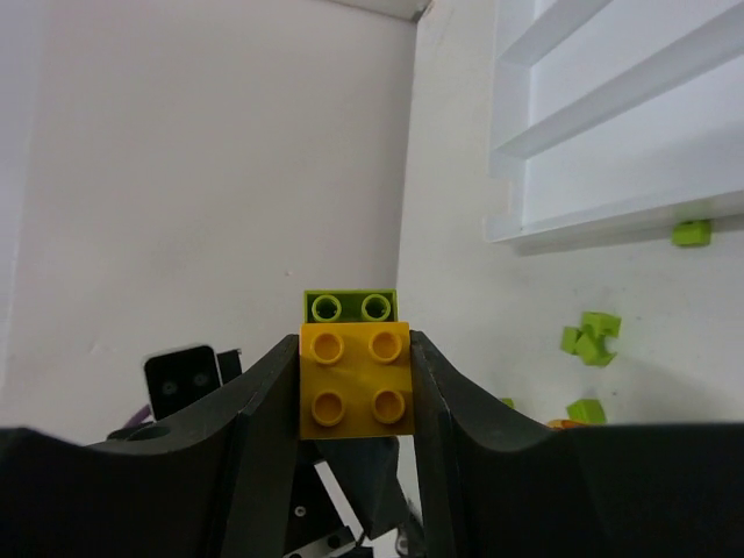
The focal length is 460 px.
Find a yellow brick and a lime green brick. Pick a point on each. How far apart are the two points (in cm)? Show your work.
Yellow brick: pixel (355, 365), depth: about 12.9 cm
Lime green brick: pixel (693, 233), depth: about 22.4 cm
Difference across the image: about 16.9 cm
Depth difference = 22.4 - 12.9 = 9.5 cm
Distance = sqrt(difference across the image^2 + depth difference^2) = sqrt(16.9^2 + 9.5^2) = 19.4 cm
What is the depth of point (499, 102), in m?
0.380
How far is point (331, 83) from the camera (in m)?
0.758
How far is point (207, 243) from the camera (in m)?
0.706
